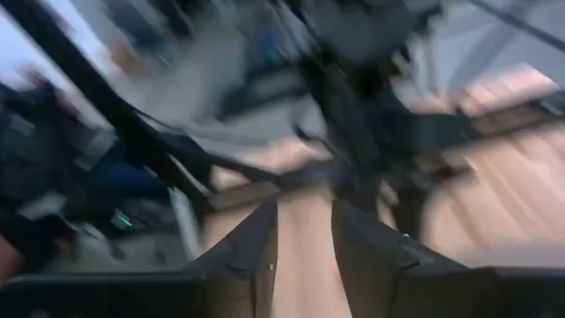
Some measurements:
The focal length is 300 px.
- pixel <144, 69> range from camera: 4.28 m
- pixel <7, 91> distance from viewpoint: 1.43 m
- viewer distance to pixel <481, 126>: 0.56 m
